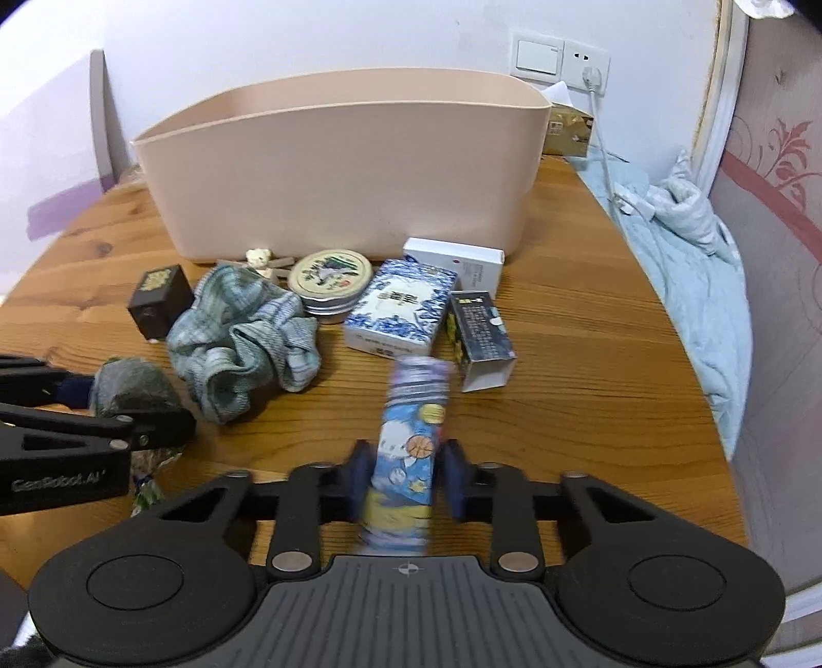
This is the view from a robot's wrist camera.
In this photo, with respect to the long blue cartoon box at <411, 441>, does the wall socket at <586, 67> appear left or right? right
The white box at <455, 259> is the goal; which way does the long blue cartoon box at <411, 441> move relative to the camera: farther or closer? farther
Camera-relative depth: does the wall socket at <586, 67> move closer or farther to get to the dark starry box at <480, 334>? closer
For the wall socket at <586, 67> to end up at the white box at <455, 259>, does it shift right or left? left
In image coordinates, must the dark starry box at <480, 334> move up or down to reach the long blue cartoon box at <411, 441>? down
